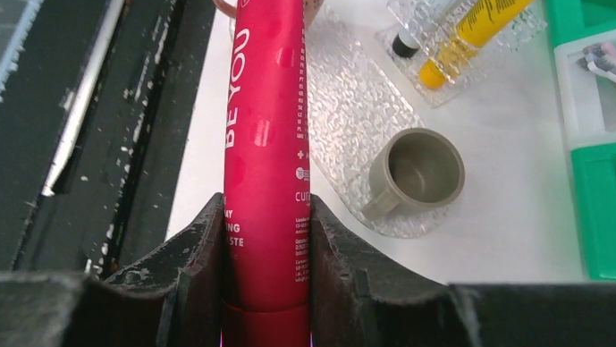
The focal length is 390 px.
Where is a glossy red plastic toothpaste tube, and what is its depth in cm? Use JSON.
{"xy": [266, 106], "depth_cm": 11.2}
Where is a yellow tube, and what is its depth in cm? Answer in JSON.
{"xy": [491, 8], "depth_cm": 29.8}
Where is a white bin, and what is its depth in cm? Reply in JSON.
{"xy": [584, 97], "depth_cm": 37.4}
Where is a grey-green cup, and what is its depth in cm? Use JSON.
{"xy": [417, 170], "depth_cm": 33.9}
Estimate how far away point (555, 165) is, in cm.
38.7
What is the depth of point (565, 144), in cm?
39.8
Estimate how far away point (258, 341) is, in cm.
10.5
